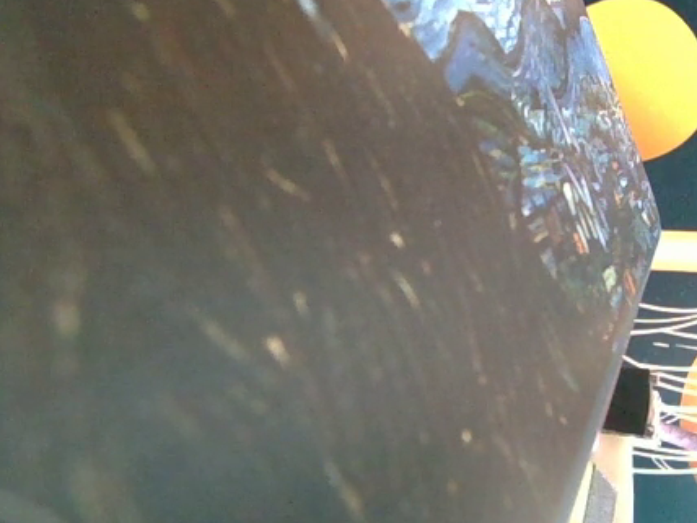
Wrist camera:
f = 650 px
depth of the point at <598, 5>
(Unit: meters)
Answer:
0.671m
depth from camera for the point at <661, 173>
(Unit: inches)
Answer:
25.8in
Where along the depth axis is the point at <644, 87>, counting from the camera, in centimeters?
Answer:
66.0cm
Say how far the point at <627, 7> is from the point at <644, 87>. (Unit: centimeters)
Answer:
8.6cm
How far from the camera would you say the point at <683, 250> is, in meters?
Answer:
0.650m
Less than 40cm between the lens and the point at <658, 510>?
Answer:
no
